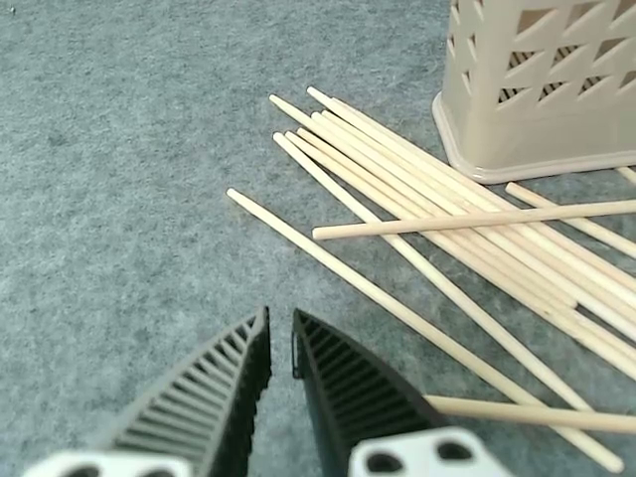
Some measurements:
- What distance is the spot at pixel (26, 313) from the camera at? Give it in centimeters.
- I'd estimate 20.0 cm.
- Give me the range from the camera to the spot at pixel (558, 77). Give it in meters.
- About 0.171 m.
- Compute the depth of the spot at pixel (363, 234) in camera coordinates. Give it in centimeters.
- I'd say 19.9 cm.
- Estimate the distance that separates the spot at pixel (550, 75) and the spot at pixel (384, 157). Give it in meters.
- Roughly 0.079 m in a straight line.
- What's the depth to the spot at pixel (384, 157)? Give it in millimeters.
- Close to 223 mm.
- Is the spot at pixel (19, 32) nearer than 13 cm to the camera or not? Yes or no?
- no
